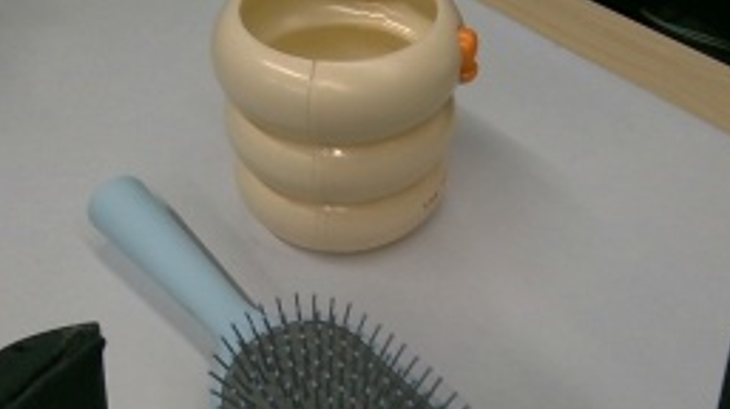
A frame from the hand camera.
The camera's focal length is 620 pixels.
Input: The pale blue handle seen at (134,217) — how wide is it in reality?
Output: roughly 2.6 cm
Input: i need the depth for the pale blue handle seen at (134,217)
Output: roughly 27.3 cm
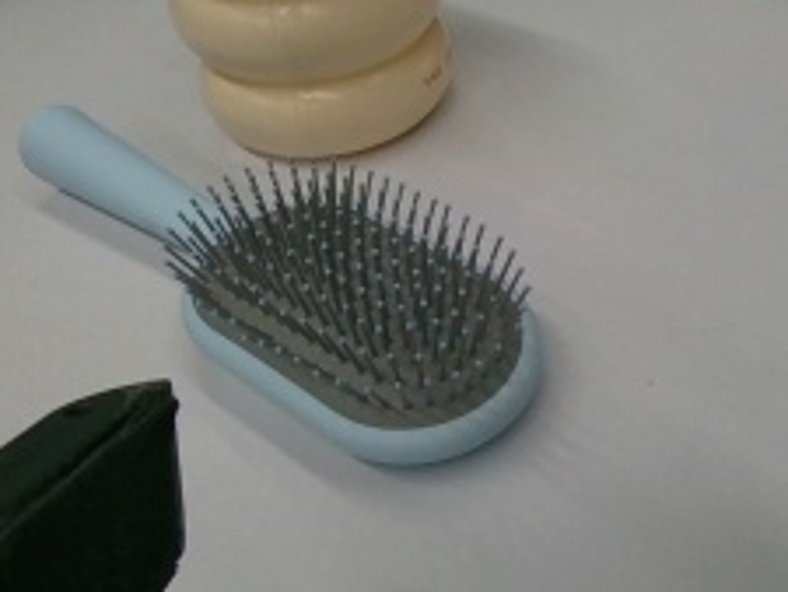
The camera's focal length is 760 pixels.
Input: The hairbrush handle seen at (82,159) — how wide is it in reality?
Output: roughly 2.4 cm
Input: i need the depth for the hairbrush handle seen at (82,159)
Output: roughly 27.1 cm
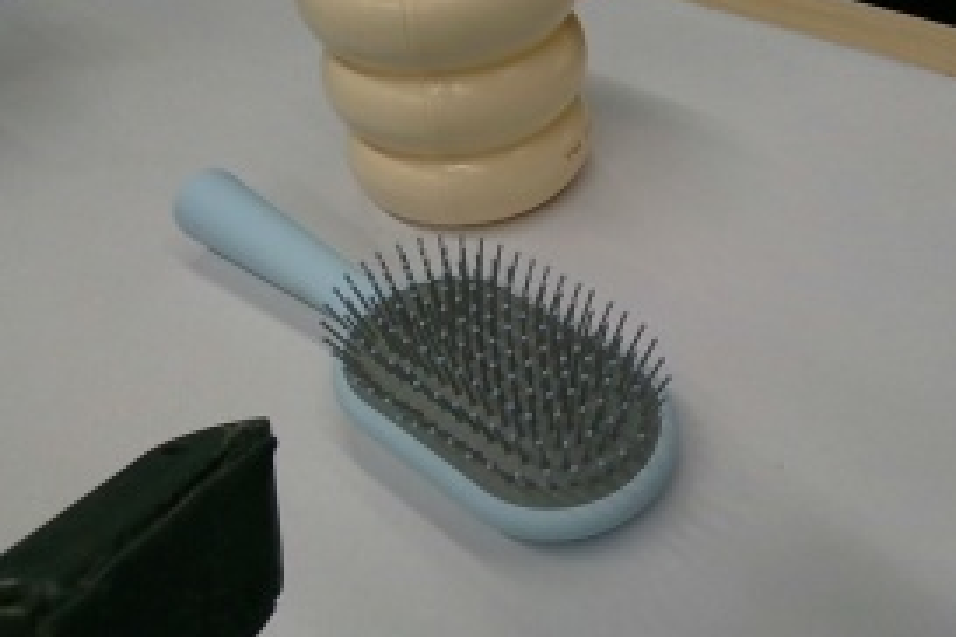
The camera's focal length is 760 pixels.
Input: i need the depth for the brush seen at (499,376)
Output: roughly 22.6 cm
